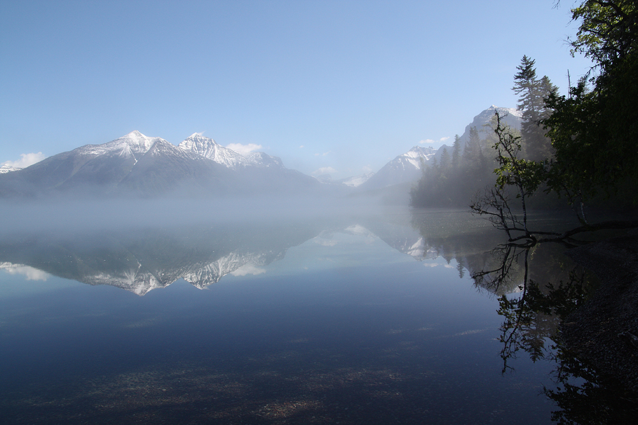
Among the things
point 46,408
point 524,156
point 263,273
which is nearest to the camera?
point 46,408

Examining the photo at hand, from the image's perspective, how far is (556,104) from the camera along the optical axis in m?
19.7

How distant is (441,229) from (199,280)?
40.3 meters

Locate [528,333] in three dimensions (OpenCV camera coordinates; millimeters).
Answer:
(8800, 5090, 12875)

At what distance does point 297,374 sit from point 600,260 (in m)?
22.3

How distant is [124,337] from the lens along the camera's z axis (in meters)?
16.2

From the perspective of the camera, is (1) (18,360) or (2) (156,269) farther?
(2) (156,269)

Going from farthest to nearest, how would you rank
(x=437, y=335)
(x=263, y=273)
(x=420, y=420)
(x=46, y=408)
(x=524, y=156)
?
(x=524, y=156) → (x=263, y=273) → (x=437, y=335) → (x=46, y=408) → (x=420, y=420)

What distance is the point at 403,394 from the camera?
32.1 ft

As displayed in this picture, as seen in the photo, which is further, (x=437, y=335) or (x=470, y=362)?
(x=437, y=335)

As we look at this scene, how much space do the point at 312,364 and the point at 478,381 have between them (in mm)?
5807

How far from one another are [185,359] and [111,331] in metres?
7.19

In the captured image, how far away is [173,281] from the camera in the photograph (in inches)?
1092

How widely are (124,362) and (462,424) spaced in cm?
1333

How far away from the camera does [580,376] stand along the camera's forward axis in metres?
9.47

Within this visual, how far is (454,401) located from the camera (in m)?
9.25

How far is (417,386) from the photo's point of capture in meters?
10.1

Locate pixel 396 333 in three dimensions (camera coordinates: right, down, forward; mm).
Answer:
(3638, 5689, 14391)

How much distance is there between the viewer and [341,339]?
14.1m

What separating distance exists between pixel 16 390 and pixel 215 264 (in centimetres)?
2183

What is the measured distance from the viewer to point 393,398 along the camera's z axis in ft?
31.5

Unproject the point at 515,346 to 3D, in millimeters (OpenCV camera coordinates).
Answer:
(7782, 5315, 12164)

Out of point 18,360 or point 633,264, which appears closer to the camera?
point 18,360
